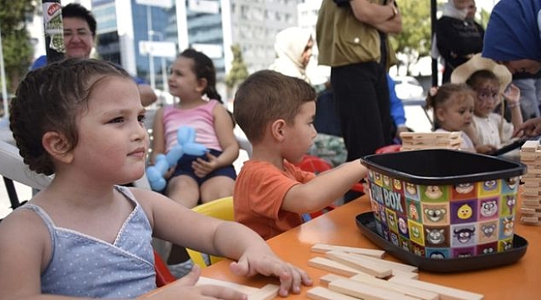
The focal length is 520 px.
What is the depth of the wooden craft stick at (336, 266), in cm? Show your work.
Opposite edges: (311, 258), (363, 273)
Real size ≈ 9.5 cm
Size in the image = √((363 − 311)² + (273 − 258)²) = 54 px
Depth = focal length × real size / size in the image = 520 × 9.5 / 54 = 91.5 cm
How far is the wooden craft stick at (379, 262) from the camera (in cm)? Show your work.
Opposite edges: (343, 253), (417, 270)
Real size ≈ 13.2 cm
Size in the image = √((417 − 343)² + (270 − 253)²) = 76 px
Depth = focal length × real size / size in the image = 520 × 13.2 / 76 = 90.3 cm
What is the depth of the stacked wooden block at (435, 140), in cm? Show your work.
Opposite edges: (401, 141), (462, 139)
Real size ≈ 16.3 cm
Size in the image = √((462 − 401)² + (141 − 139)²) = 61 px
Depth = focal length × real size / size in the image = 520 × 16.3 / 61 = 139.0 cm
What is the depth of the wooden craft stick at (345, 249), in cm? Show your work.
Opposite edges: (311, 247), (384, 253)
Real size ≈ 14.1 cm
Size in the image = √((384 − 311)² + (253 − 247)²) = 73 px
Depth = focal length × real size / size in the image = 520 × 14.1 / 73 = 100.4 cm
